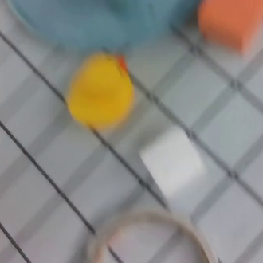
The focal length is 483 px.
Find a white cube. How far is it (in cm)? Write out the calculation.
Pixel: (173, 161)
Edges: (151, 176), (195, 146)
Span in pixels = √((195 − 151)² + (176 − 146)²) = 53 px
Physical span ≈ 3.5 cm
Distance = focal length × physical span / span in pixels = 483 × 3.5 / 53 = 31.9 cm
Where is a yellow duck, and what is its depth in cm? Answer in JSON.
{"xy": [100, 92], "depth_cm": 34.8}
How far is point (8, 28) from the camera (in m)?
0.410
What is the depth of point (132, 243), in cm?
33.9
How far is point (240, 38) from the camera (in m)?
0.342
